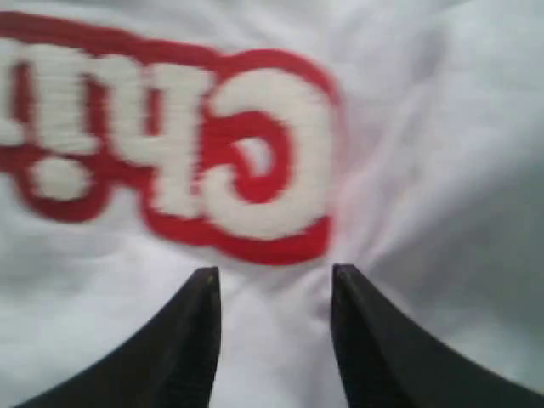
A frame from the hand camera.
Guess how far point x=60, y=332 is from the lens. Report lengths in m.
0.205 m
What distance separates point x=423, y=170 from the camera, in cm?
17.0 cm
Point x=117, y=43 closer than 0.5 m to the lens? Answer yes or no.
yes
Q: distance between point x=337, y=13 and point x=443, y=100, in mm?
59 mm
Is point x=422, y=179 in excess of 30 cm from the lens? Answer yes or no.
no
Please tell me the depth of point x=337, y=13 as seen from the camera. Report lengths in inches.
7.2 in
